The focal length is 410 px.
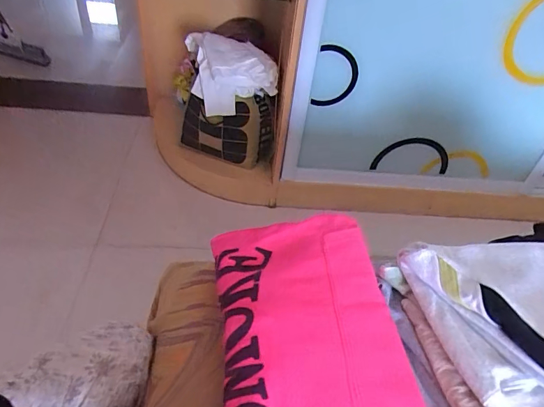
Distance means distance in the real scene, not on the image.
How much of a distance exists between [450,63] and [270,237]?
3.479 ft

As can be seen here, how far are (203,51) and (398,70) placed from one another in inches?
24.38

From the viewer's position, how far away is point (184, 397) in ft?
1.811

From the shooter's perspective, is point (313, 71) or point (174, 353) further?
point (313, 71)

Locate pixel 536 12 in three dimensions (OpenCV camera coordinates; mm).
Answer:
(729, -525, 1141)

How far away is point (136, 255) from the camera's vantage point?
1.436 metres

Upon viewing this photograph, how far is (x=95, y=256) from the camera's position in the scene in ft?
4.845

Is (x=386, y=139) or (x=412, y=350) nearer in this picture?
(x=412, y=350)

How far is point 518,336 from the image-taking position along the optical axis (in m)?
0.517

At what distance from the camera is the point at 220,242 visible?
65.9 cm

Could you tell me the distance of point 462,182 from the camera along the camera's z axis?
61.73 inches

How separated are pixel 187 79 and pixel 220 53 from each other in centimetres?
32.1

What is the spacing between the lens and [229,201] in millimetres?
1606

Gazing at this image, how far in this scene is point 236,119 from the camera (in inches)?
54.37

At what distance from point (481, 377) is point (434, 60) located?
44.39 inches

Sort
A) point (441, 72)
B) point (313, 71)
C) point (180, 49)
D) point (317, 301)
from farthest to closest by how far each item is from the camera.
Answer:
point (180, 49) > point (441, 72) > point (313, 71) > point (317, 301)

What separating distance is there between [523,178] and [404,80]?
0.634 metres

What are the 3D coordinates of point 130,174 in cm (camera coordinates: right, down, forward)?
(-57.6, -11.8, 169.0)

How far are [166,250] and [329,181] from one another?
2.069 ft

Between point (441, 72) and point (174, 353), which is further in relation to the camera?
point (441, 72)

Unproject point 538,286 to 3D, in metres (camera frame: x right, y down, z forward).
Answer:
(0.388, 0.120, 0.602)

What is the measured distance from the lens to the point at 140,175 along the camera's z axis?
5.490 feet

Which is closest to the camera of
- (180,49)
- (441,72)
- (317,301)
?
(317,301)
